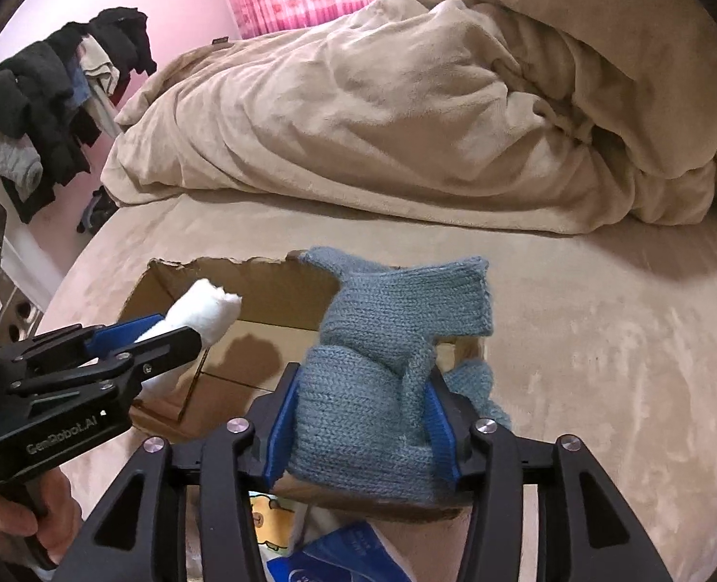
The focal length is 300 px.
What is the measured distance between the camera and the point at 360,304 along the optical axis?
11.4 cm

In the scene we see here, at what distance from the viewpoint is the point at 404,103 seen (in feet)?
0.70

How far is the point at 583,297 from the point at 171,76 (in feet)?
2.71

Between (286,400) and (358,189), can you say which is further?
(358,189)

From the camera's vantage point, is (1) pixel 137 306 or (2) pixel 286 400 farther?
(1) pixel 137 306

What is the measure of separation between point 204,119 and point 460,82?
33.6 centimetres

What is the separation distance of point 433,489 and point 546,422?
12.6cm

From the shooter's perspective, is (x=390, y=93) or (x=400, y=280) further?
(x=390, y=93)

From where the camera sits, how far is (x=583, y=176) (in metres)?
0.23

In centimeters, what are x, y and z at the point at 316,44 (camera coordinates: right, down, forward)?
(-5.8, -33.6, 29.7)

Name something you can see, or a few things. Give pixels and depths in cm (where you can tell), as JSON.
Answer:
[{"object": "rack", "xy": [53, 112]}, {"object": "blue packet", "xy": [346, 568]}, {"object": "box", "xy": [140, 290], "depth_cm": 20.1}]

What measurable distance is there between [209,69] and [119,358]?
56.4cm

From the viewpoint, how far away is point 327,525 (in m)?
0.13

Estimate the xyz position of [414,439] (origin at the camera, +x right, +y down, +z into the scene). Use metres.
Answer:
(0.019, 0.050, 0.090)

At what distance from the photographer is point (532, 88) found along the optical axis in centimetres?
20.7

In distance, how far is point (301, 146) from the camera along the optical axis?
0.28 meters

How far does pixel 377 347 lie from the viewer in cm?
10.4

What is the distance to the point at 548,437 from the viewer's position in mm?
147
